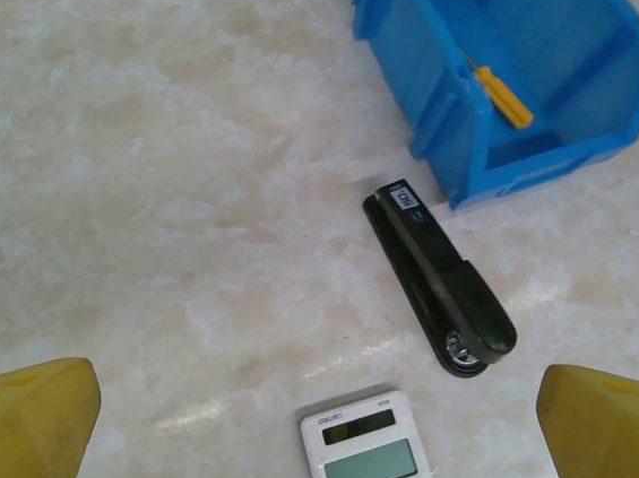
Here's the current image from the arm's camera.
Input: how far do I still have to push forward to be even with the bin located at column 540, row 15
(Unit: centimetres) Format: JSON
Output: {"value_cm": 36.0}
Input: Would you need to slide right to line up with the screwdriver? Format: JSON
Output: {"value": true}
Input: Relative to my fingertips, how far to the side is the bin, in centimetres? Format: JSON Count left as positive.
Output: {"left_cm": -19.4}
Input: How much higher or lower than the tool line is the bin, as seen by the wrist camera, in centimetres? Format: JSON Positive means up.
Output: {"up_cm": 6.6}
